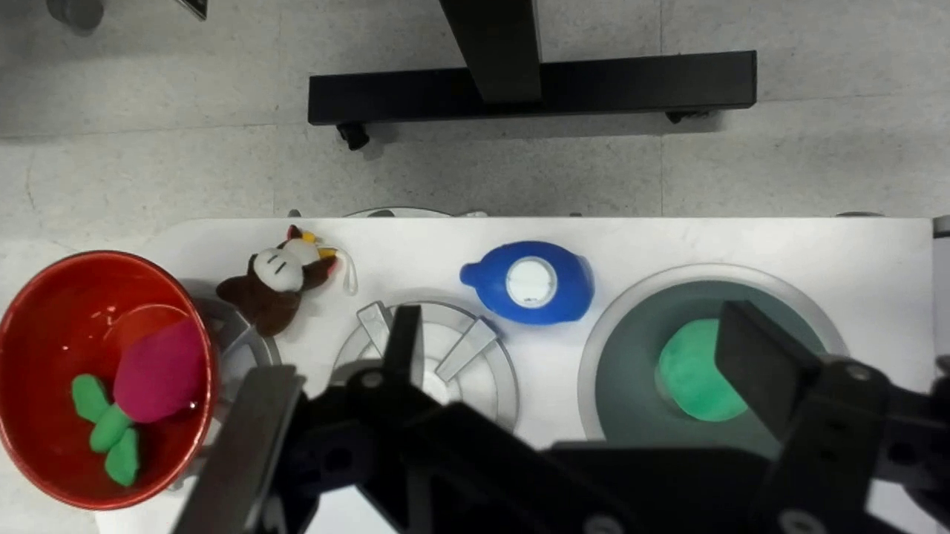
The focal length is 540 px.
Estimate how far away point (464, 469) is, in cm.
8.4
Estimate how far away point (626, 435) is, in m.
0.37
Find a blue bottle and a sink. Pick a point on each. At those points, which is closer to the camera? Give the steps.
Blue bottle: pixel (528, 283), depth ≈ 26.4 cm
Sink: pixel (627, 385), depth ≈ 37.3 cm
Compare the depths: 26.4 < 37.3
Closer to the camera: blue bottle
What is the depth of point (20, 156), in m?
1.00
